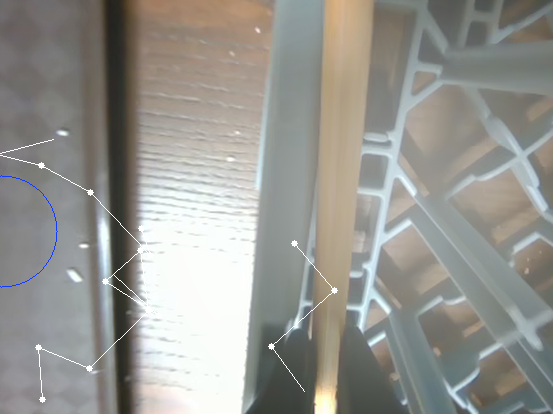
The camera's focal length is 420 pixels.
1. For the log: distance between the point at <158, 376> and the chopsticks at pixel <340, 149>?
Somewhere around 18.1 centimeters.
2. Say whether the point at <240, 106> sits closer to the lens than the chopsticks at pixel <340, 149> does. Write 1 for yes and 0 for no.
0
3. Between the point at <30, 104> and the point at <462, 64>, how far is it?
Best guess: 15.9 centimeters.
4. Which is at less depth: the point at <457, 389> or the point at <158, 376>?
That would be the point at <457, 389>.
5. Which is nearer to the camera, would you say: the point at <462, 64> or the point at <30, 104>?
I'd say the point at <462, 64>.
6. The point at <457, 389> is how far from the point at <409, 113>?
That's roughly 12.0 centimeters.
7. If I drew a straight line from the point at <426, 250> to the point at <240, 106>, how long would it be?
I'd say 10.0 centimeters.
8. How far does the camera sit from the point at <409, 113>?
Depth: 16.1 centimeters.
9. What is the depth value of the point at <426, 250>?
Close to 17.9 centimeters.
